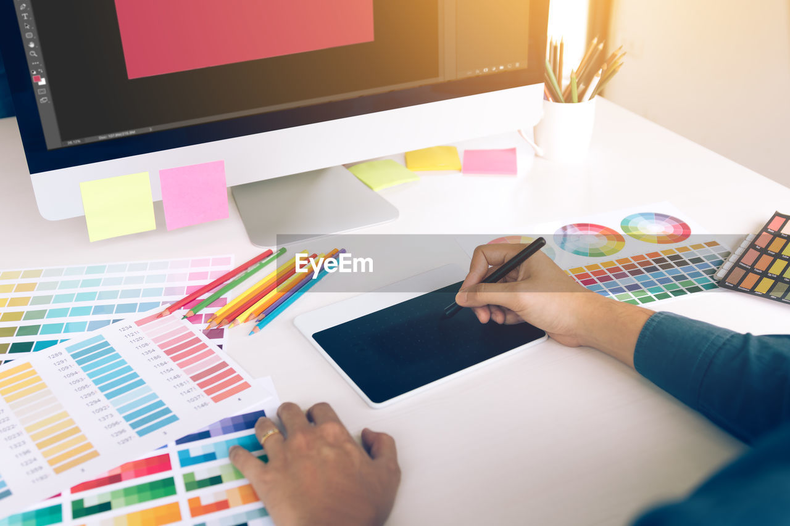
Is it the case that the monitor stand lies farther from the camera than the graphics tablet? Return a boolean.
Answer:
true
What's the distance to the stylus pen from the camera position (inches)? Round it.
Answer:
Looks like 39 in.
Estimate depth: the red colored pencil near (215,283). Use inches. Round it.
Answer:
Roughly 41 in.
